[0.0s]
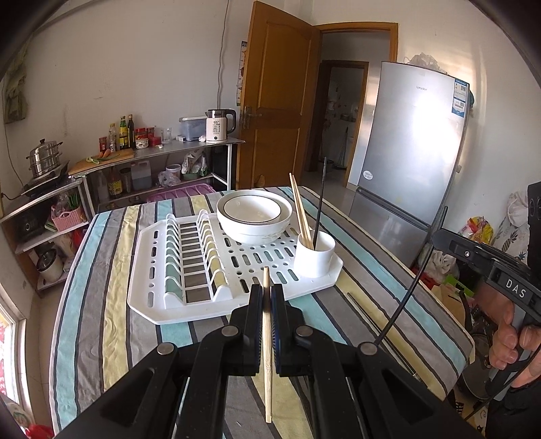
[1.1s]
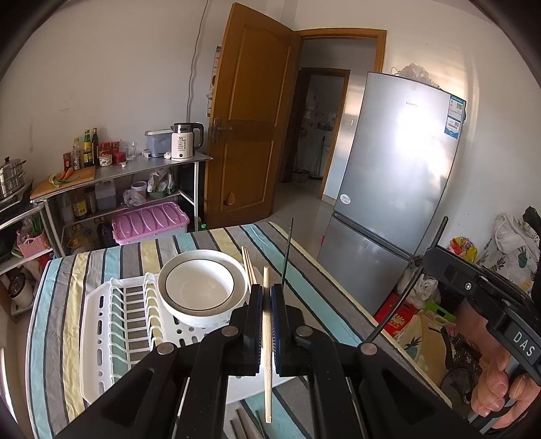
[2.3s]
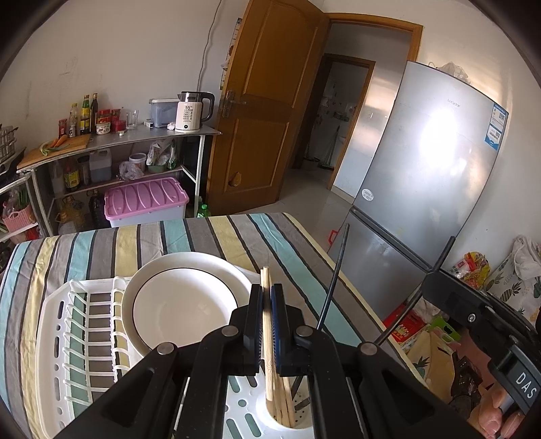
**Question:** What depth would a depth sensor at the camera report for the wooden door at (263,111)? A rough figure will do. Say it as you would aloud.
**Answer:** One thousand two hundred ninety-eight millimetres.

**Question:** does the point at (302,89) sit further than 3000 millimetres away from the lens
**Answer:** Nope.

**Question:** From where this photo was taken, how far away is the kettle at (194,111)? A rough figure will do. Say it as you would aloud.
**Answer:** Nine hundred fifteen millimetres.

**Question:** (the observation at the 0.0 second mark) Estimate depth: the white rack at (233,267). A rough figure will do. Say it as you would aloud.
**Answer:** Three hundred seventy-eight millimetres.

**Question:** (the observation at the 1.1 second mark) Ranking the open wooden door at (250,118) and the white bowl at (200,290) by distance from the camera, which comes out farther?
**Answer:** The open wooden door.

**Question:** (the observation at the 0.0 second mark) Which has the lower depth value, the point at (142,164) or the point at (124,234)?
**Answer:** The point at (124,234).

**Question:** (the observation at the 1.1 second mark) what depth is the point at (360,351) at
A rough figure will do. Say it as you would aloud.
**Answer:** Sixty-six millimetres.

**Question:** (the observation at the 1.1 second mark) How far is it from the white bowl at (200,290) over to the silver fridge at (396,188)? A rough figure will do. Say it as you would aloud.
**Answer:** Eight hundred sixty-nine millimetres.

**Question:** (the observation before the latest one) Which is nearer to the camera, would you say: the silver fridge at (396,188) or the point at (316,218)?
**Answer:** The silver fridge at (396,188).

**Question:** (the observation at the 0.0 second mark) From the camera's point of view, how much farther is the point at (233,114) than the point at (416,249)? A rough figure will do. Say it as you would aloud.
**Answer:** Three hundred forty-nine millimetres.

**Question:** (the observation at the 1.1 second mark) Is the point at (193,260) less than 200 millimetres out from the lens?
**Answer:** Nope.

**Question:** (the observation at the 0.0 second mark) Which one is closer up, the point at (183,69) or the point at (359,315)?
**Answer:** The point at (359,315).

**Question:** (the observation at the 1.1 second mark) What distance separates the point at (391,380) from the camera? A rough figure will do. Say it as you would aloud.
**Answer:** Fifty millimetres.

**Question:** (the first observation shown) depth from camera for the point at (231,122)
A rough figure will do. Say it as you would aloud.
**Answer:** One thousand two hundred eighty-three millimetres.

